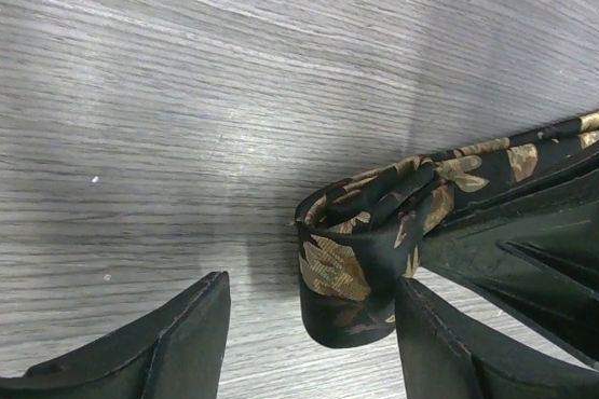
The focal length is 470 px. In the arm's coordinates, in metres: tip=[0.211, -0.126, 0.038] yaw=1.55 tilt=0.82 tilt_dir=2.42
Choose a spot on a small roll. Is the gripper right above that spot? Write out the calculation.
Small roll: at (353, 256)
Spot straight below the gripper: (310, 282)
Gap right in the picture ~ 0.009 m
Gap up in the picture ~ 0.010 m
Picture right, in the arm's axes = (cos(yaw), sin(yaw)) = (cos(1.55), sin(1.55)) = (0.021, 1.000)
Picture up, in the arm's axes = (-sin(yaw), cos(yaw)) = (-1.000, 0.021)
Move = gap right * picture right + gap up * picture up = 0.009 * (0.021, 1.000) + 0.010 * (-1.000, 0.021) = (-0.010, 0.009) m
Target = tip + move = (0.211, -0.126) + (-0.010, 0.009) = (0.201, -0.117) m
Distance to move = sqrt((-0.010)**2 + 0.009**2) = 0.013 m
Lined up (within 0.02 m)? 0.013 < 0.02, so yes
